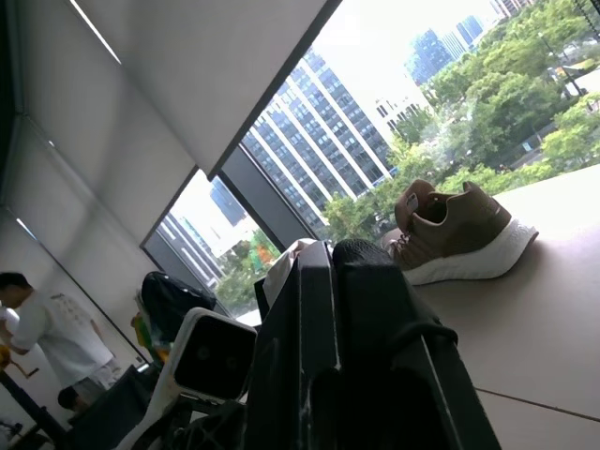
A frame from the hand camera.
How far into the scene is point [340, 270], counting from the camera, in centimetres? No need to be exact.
That's 7 cm.
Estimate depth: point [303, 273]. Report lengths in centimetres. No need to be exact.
The depth is 7 cm.
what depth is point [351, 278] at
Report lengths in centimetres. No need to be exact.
Around 7 cm.
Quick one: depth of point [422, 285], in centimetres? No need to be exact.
Point [422, 285] sits about 50 cm away.
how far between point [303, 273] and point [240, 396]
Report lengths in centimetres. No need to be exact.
Somewhere around 17 cm.
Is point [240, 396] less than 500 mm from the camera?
yes
